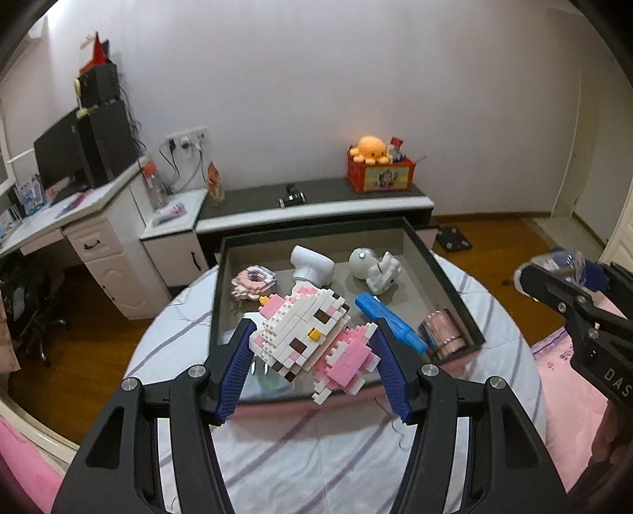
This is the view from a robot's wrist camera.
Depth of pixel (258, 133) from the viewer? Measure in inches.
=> 44.0in
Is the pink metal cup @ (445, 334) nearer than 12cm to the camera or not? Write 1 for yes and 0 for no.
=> 0
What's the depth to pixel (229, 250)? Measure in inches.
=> 13.6in
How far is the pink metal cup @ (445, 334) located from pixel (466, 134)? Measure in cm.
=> 165.2cm
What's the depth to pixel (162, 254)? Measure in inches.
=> 40.9in
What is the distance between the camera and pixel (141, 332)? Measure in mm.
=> 1060mm
